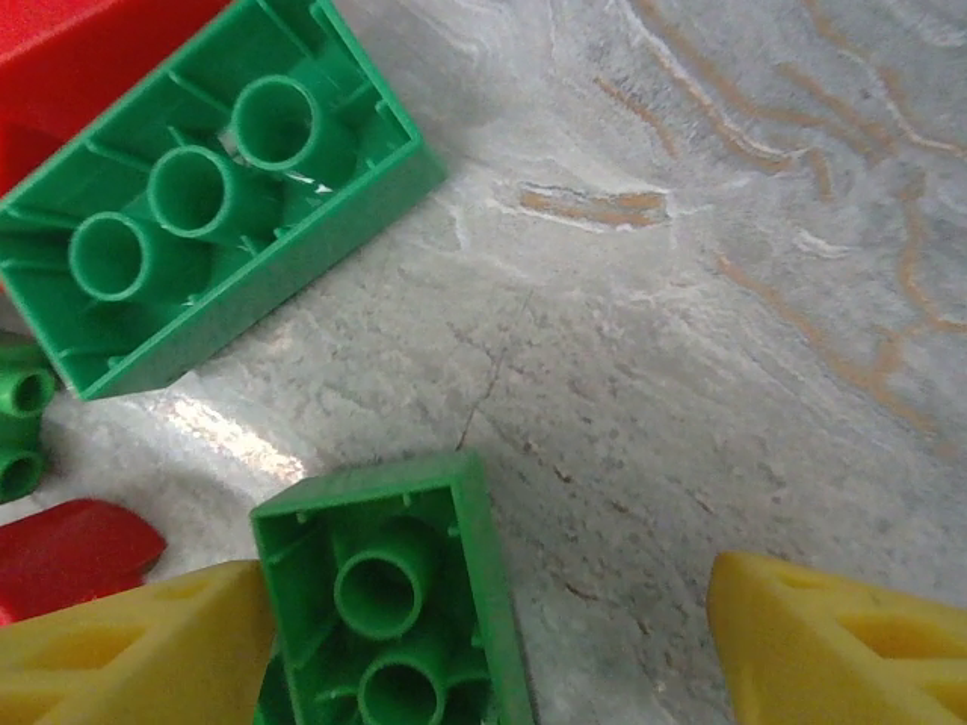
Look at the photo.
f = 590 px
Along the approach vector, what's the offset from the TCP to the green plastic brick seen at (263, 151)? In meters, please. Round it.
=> 0.02 m
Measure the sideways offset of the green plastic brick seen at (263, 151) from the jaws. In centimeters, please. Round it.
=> Left by 3 cm
